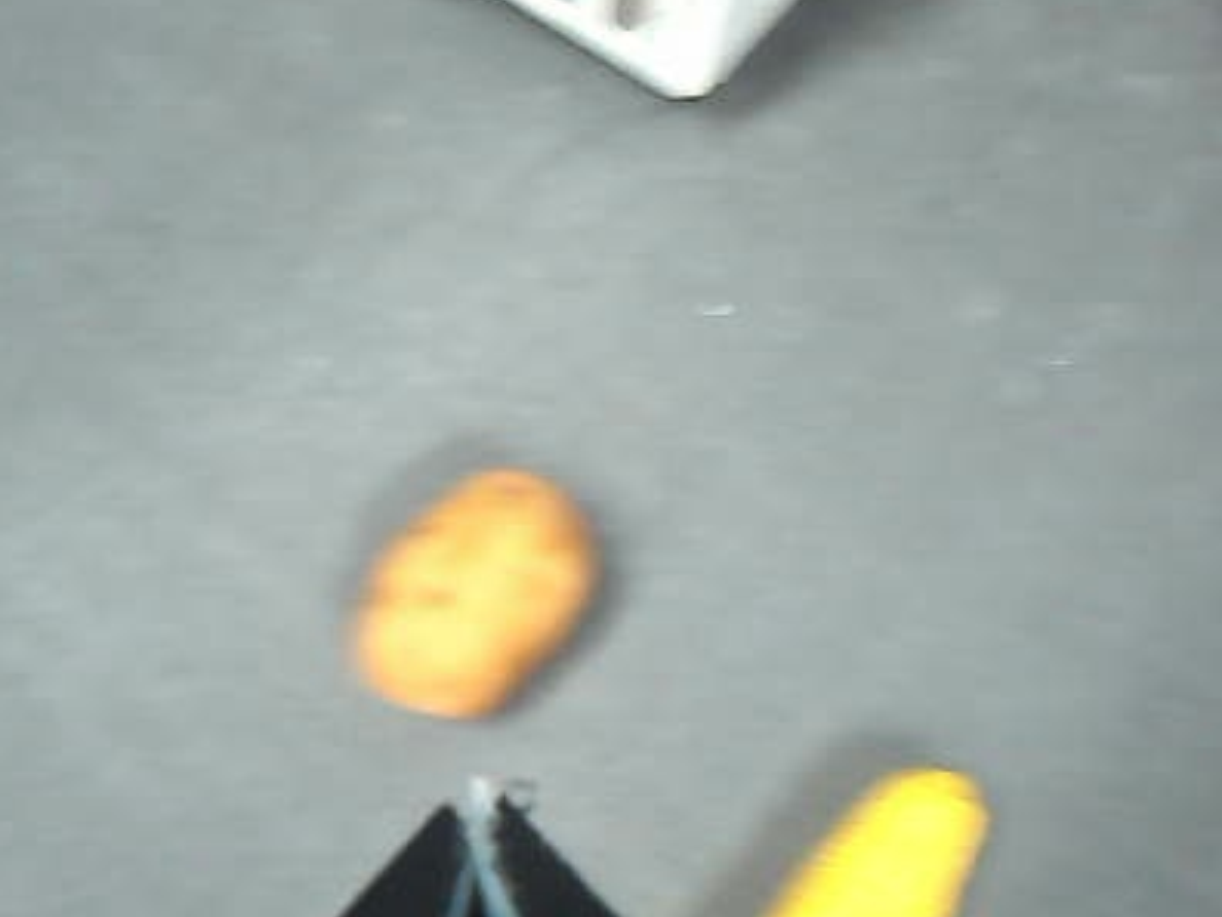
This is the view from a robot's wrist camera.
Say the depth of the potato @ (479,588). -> 44.4 cm.
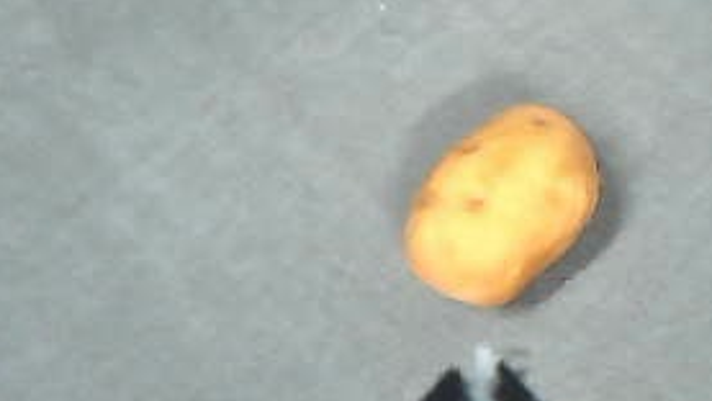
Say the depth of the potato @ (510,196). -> 44.9 cm.
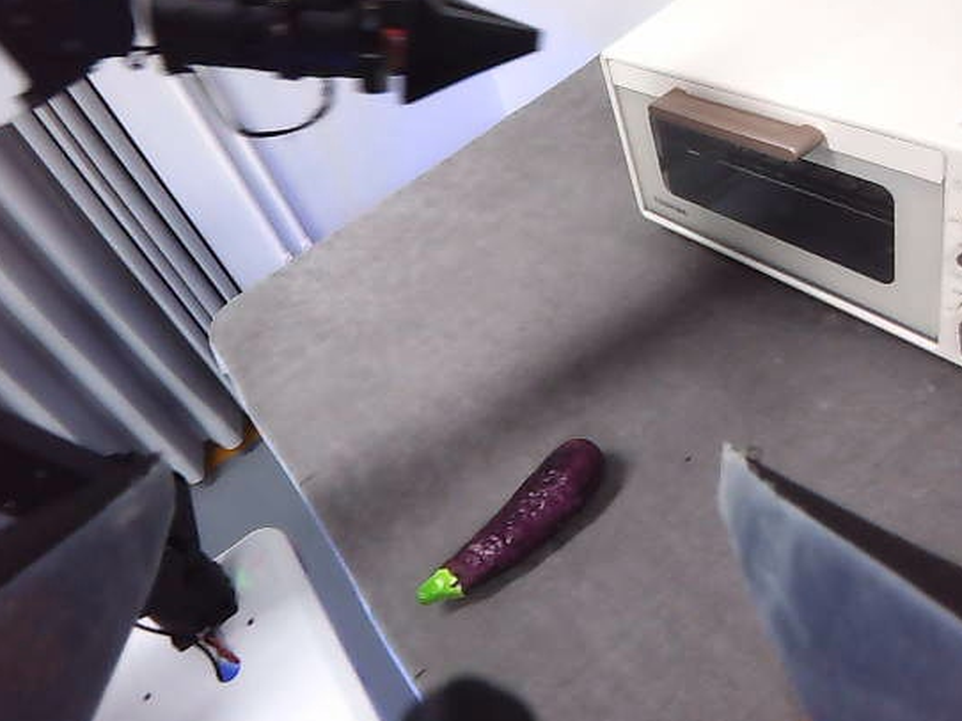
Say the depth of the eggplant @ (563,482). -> 57.7 cm.
